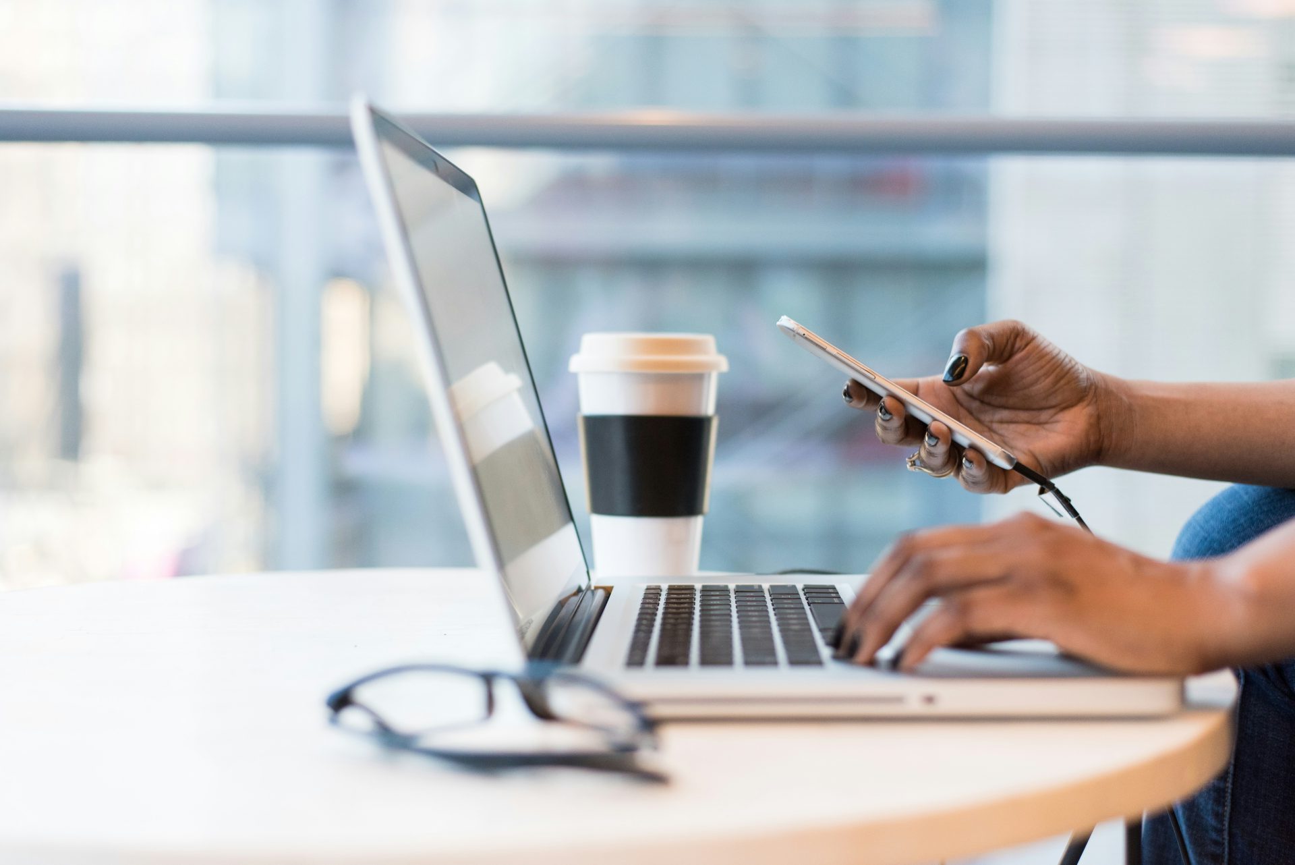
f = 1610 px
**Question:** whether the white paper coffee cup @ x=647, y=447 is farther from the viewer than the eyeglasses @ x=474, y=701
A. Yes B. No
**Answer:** A

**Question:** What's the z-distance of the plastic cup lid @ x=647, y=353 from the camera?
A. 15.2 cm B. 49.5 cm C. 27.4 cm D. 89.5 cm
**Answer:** D

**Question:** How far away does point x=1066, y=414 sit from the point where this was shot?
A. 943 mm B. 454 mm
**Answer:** A

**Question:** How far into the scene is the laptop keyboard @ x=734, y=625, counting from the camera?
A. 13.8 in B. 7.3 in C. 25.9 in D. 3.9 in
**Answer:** C

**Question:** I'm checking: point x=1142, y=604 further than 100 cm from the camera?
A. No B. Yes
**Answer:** A

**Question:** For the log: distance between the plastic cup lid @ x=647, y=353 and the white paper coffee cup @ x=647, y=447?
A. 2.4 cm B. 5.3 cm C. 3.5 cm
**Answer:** B

